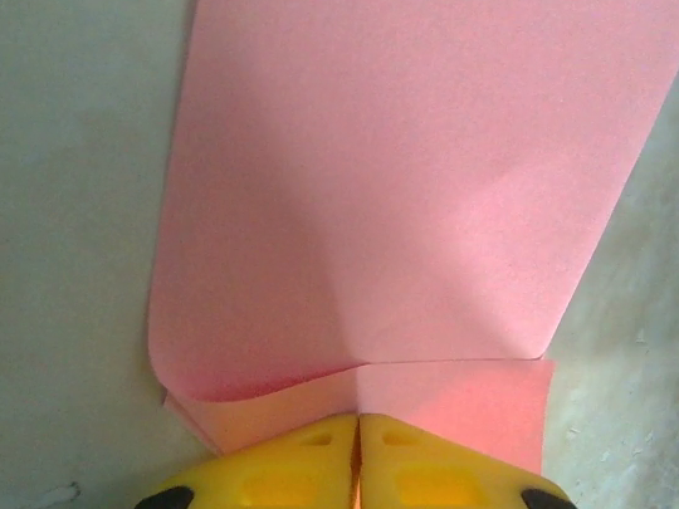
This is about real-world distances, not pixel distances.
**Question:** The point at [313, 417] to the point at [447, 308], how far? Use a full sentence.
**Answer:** The segment joining the point at [313, 417] and the point at [447, 308] has a length of 30mm.

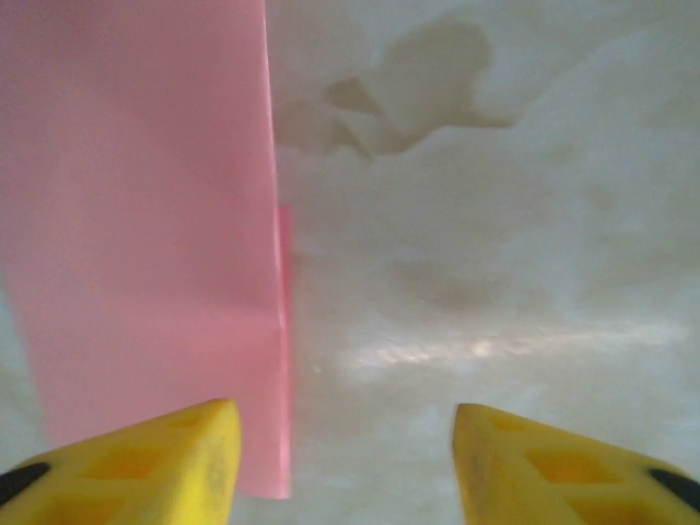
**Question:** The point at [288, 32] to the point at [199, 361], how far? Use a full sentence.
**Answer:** The segment joining the point at [288, 32] and the point at [199, 361] has a length of 101mm.

